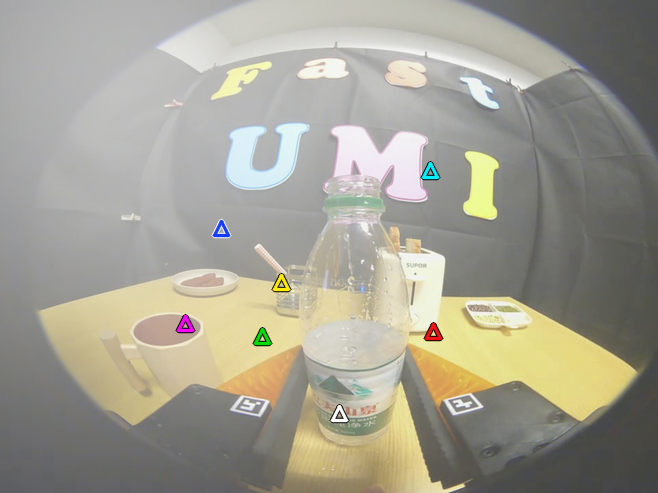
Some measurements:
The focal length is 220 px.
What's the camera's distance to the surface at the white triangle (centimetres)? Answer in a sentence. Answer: The surface at the white triangle lies at roughly 9.8 centimetres from the camera.
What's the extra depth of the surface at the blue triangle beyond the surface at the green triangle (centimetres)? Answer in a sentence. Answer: Behind the surface at the green triangle, at a greater camera distance, sits the surface at the blue triangle, by 45.4 centimetres.
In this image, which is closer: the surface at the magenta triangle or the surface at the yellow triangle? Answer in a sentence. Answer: When the surface at the magenta triangle and the surface at the yellow triangle are compared by distance to the camera, the closer is the surface at the magenta triangle.
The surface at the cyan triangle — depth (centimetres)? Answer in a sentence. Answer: The distance between the camera and the surface at the cyan triangle comes out to 65.5 centimetres.
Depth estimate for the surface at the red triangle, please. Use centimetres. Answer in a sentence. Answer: The distance from the camera to the surface at the red triangle is 36.0 centimetres.
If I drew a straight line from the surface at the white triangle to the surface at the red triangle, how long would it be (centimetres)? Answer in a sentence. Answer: distance from the surface at the white triangle to the surface at the red triangle is roughly 33.1 centimetres
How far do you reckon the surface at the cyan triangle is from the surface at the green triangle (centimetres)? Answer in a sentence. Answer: Going straight from the surface at the cyan triangle to the surface at the green triangle covers 71.6 centimetres.
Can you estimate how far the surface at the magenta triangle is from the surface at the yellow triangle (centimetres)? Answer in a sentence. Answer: The real-world distance between the surface at the yellow triangle and the surface at the magenta triangle is approximately 25.7 centimetres.
